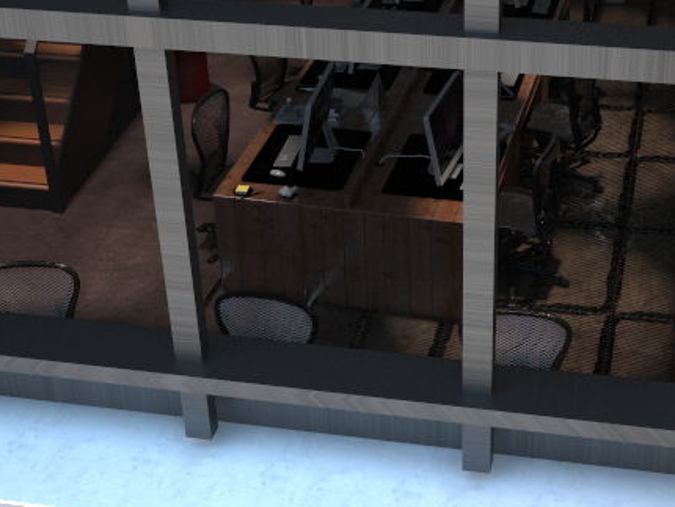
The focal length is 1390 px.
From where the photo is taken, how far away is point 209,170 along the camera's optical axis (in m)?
9.71

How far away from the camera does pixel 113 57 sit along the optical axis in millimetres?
11076

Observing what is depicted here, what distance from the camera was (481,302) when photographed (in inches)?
107

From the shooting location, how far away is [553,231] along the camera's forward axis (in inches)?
355

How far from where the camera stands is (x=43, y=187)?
10269 millimetres

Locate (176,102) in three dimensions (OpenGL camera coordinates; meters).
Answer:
(-0.31, 0.29, -2.69)

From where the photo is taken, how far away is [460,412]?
2.82 meters

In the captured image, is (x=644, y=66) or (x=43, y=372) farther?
(x=43, y=372)

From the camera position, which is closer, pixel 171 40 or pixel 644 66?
pixel 644 66

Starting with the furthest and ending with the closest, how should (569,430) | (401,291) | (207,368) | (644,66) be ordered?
(401,291) → (207,368) → (569,430) → (644,66)

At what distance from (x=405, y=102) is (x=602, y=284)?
1.97m

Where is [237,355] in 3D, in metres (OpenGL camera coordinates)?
(-0.21, -0.22, -3.00)

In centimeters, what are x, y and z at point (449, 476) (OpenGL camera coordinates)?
(24, -48, -300)

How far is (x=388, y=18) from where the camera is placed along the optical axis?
250cm

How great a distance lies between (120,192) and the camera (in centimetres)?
1058

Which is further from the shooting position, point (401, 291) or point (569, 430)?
point (401, 291)

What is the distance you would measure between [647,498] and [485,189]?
31.7 inches

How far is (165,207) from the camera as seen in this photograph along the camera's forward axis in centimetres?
279

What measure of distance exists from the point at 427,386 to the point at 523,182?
304 inches

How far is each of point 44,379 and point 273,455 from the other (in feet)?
1.92

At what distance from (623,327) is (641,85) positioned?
11.8ft

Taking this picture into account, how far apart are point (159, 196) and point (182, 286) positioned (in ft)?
0.69

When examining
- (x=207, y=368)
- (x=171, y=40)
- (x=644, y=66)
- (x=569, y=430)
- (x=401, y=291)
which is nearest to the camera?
(x=644, y=66)
